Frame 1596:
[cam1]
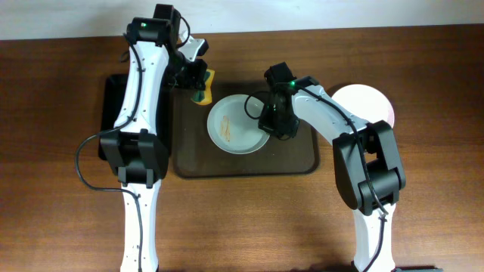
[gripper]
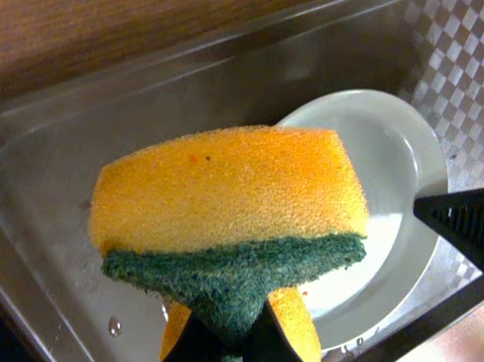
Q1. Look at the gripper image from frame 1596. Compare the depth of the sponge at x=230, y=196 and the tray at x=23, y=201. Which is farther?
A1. the tray

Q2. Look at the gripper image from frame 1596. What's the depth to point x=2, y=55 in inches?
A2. ~5.9 inches

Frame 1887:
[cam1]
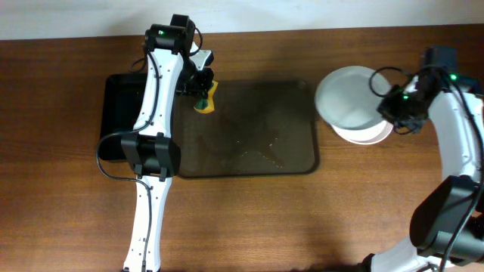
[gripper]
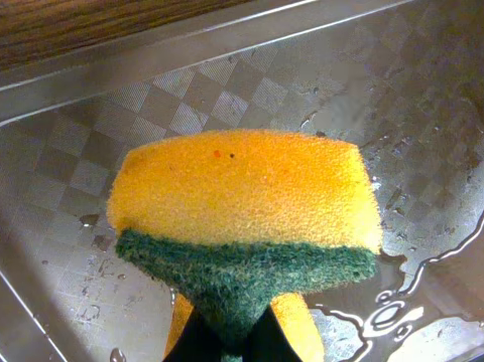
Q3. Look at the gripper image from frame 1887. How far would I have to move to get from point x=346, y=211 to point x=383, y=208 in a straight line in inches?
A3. ~4.6 inches

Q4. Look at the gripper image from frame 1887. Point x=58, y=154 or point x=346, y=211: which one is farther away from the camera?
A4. point x=58, y=154

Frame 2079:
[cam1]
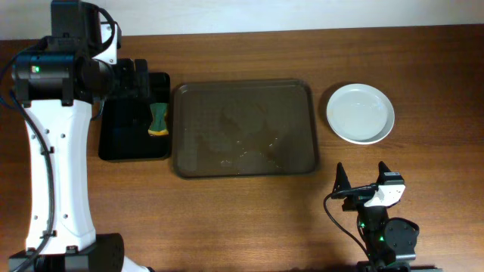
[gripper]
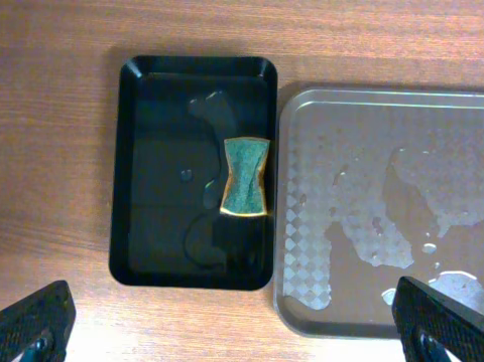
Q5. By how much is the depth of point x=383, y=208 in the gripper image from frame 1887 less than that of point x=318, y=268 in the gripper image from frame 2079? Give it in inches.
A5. 8.8 inches

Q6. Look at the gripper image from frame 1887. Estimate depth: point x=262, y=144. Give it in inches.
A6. ~3.0 inches

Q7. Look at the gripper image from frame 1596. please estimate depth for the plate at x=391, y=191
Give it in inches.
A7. ~9.9 inches

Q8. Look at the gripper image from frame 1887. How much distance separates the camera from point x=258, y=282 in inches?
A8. ~2.8 inches

